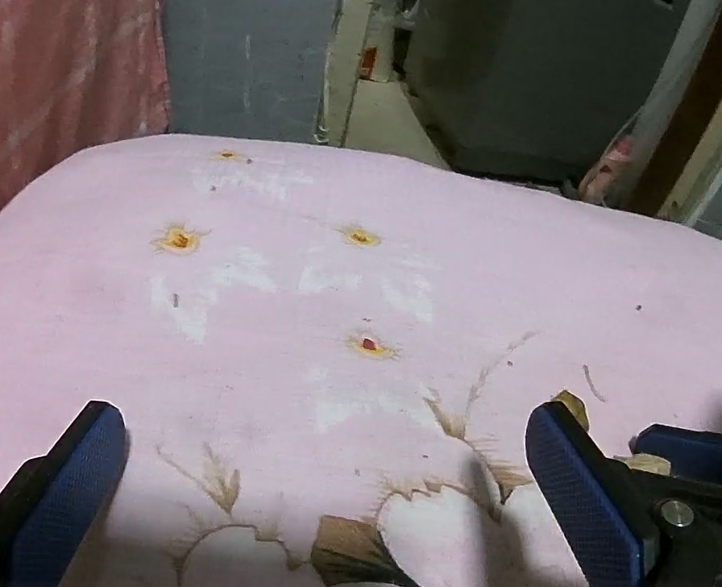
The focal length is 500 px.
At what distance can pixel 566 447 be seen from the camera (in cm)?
9.3

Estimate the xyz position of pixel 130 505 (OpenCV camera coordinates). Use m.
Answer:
(-0.055, 0.053, 0.103)

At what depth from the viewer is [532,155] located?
1.158 metres

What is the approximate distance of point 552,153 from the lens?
115.5cm

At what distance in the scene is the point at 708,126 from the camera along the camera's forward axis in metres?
0.728

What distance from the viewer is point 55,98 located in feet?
0.795

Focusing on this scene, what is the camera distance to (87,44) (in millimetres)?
263

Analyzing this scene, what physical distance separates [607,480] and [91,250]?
0.542 ft

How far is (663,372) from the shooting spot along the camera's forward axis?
186 mm

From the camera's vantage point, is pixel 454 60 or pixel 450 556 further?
pixel 454 60

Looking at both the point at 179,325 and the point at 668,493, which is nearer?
the point at 668,493

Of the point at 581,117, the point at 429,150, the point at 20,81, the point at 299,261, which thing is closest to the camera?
the point at 299,261

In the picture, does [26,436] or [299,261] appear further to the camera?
[299,261]

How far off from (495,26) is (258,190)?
0.952 m

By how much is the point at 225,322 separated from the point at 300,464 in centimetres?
5.0

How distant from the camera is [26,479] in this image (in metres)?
0.072

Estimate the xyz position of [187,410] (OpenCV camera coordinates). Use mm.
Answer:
(-47, 32, 127)

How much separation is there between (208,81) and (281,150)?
42.0 centimetres

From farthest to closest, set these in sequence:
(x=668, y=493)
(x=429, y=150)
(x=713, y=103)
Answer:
(x=429, y=150), (x=713, y=103), (x=668, y=493)

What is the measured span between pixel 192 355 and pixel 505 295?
0.125 m

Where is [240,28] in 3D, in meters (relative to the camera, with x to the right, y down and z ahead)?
(-0.139, -0.313, 0.514)

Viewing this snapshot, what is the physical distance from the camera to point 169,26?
1.613 feet

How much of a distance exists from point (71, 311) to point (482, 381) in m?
0.139
